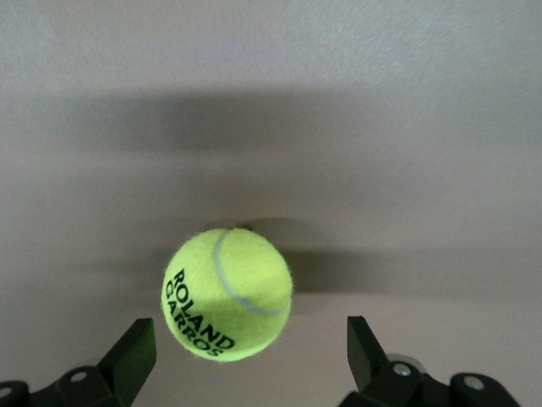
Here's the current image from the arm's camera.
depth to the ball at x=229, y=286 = 14.9 centimetres
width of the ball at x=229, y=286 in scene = 6.4 centimetres
